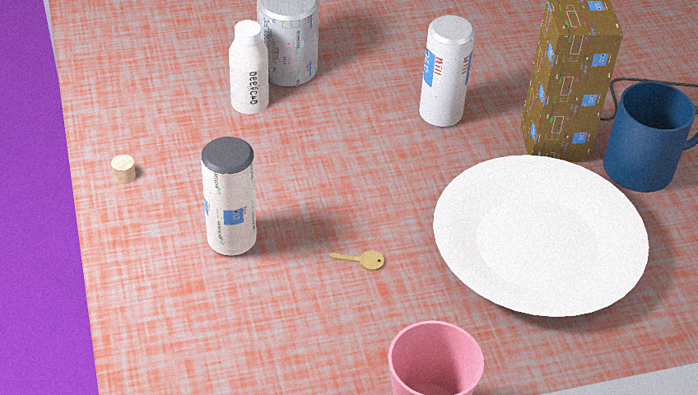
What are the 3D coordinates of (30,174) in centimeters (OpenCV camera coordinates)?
(-61.4, -4.5, 218.4)

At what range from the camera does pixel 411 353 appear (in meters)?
1.076

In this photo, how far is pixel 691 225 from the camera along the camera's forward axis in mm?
1274

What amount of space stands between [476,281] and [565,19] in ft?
0.972

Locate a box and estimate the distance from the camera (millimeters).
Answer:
[570, 78], 1237 millimeters

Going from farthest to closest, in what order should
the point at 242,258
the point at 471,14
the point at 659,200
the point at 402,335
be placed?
1. the point at 471,14
2. the point at 659,200
3. the point at 242,258
4. the point at 402,335

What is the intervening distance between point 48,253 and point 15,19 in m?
0.701

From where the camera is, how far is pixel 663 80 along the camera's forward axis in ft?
4.740

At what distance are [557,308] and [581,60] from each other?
270 millimetres

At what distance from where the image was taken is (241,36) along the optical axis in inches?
51.00

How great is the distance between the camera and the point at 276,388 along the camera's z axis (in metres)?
1.103

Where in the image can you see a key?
(365,260)

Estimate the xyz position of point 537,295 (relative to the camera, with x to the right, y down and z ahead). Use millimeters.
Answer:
(198, 103, 1185)

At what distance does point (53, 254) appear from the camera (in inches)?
80.66

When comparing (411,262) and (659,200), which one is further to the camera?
(659,200)

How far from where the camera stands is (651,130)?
1.238 meters

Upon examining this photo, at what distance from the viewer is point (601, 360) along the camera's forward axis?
1142 mm

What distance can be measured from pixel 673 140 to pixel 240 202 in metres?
0.483

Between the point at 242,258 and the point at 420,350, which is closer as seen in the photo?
the point at 420,350
